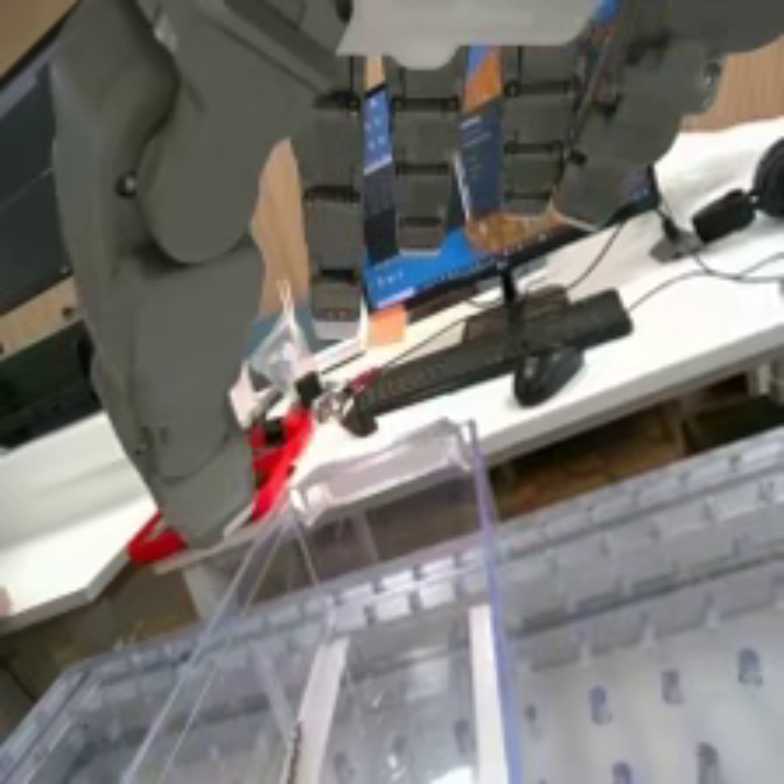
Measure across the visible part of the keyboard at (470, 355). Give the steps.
True size ≈ 43.6 cm
Edge pixels: (355, 400), (617, 300)
Apparent size = √((617 - 355)² + (400 - 300)²) = 280 px
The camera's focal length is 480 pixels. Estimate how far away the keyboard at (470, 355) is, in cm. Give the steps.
Distance from the camera = focal length · true size / apparent size = 480 · 43.6 / 280 = 74.7 cm
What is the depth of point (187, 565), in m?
0.624
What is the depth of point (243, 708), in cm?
18.7
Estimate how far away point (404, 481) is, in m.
0.251
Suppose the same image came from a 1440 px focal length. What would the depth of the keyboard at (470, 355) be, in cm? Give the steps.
Distance from the camera = focal length · true size / apparent size = 1440 · 43.6 / 280 = 224.2 cm
